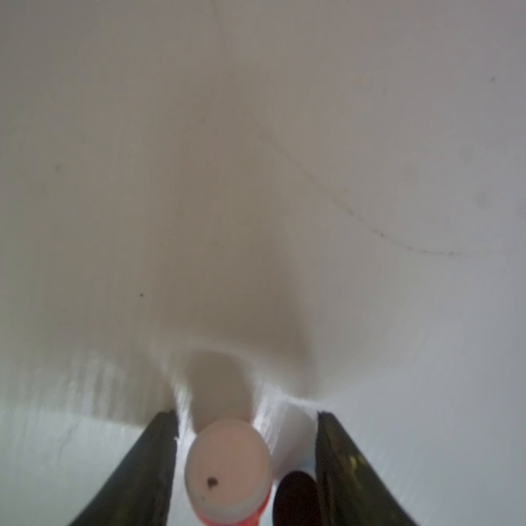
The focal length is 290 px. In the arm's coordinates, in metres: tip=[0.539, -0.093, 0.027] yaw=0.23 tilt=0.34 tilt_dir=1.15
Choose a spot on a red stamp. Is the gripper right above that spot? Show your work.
Red stamp: pixel (227, 474)
Going straight down, the gripper lands at: (245, 427)
Gap right in the image ≈ -0.007 m
Gap up in the image ≈ -0.004 m
Image right, in the arm's axes = (cos(yaw), sin(yaw)) = (cos(0.23), sin(0.23)) = (0.974, 0.228)
Image up, in the arm's axes = (-sin(yaw), cos(yaw)) = (-0.228, 0.974)
Move = gap right × image right + gap up × image up = -0.007 × (0.974, 0.228) + (-0.004) × (-0.228, 0.974) = (-0.006, -0.005) m
Target = tip + move = (0.539, -0.093) + (-0.006, -0.005) = (0.533, -0.098) m
Length of the move = √((-0.006)² + (-0.005)²) = 0.008 m
Lined up (within 0.02 m)? 0.008 < 0.02, so yes
